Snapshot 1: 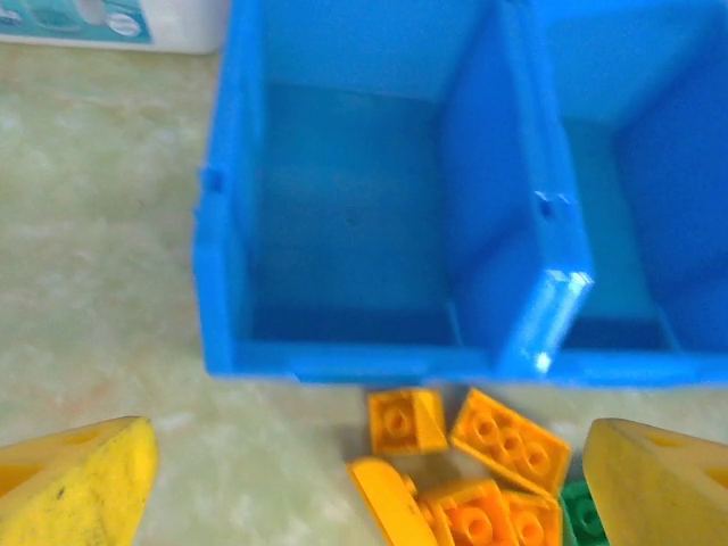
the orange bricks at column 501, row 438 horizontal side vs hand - right
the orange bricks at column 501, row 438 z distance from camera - 9.9 in
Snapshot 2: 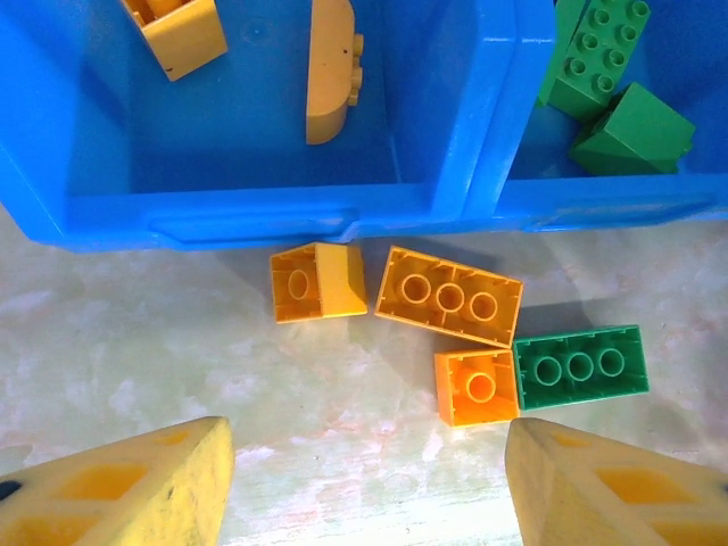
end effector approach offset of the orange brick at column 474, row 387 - 3.2 in
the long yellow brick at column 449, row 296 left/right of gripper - right
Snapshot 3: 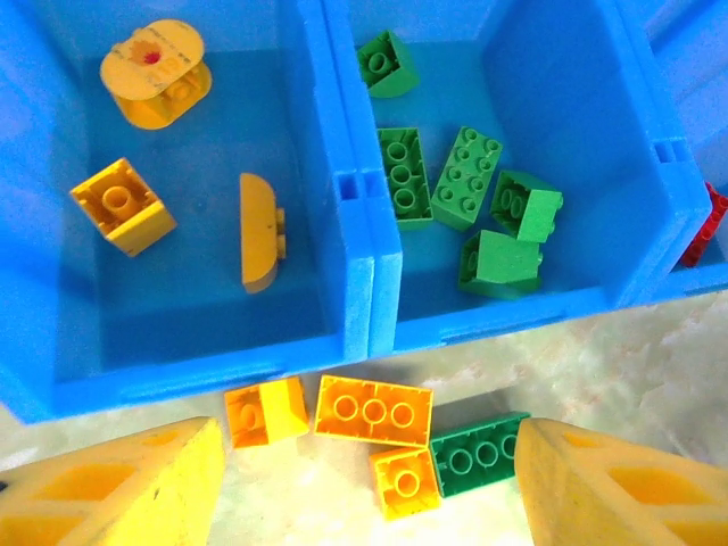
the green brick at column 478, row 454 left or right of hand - right
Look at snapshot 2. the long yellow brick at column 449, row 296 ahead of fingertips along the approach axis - 4.2 in
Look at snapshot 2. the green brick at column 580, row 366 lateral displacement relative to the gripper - right by 3.9 in
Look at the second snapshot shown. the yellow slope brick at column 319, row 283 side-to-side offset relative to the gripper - left by 0.9 in
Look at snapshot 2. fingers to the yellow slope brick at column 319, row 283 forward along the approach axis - 3.6 in
